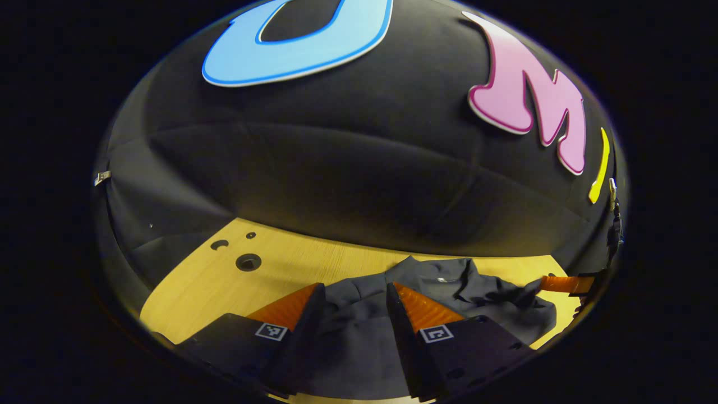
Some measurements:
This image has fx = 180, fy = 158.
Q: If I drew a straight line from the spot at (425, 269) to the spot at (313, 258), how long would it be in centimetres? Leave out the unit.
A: 22.5
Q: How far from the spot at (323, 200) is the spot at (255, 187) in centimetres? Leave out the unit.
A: 13.3
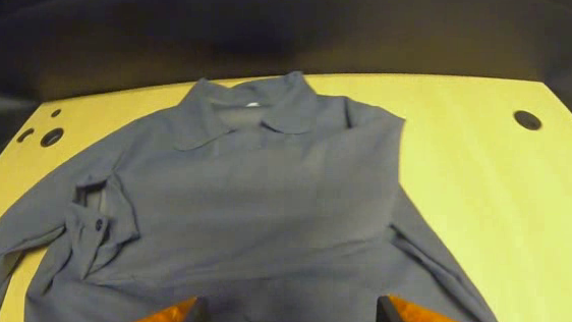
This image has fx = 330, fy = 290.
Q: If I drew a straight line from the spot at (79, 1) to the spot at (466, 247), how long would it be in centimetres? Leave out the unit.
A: 61.9
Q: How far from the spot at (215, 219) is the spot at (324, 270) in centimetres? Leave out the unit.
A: 13.1
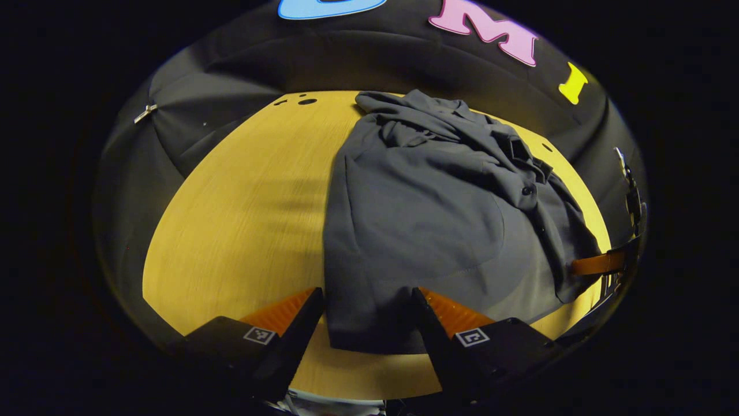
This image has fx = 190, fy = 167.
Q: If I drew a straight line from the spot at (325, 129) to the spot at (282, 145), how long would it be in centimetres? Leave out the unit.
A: 8.6
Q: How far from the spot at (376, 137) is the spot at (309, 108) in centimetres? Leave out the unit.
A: 24.3
